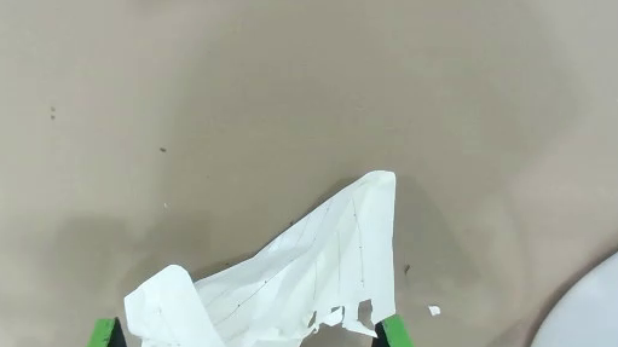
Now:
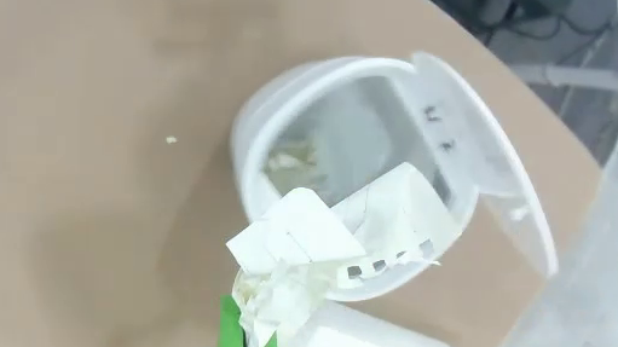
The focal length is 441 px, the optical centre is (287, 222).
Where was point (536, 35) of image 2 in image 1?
out of view
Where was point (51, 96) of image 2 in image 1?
[164, 178]
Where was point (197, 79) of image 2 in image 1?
[541, 209]
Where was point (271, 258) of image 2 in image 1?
moved
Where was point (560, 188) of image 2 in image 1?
out of view
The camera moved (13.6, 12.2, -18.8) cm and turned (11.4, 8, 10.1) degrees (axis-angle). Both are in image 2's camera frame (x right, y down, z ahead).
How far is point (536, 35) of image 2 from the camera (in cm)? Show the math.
Match in image 1: out of view, so can't triangulate
Depth ~ 123.8 cm
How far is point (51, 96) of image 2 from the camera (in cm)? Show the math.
Match in image 1: (164, 178)
Lens distortion: too large to triangulate
Depth ~ 30.9 cm
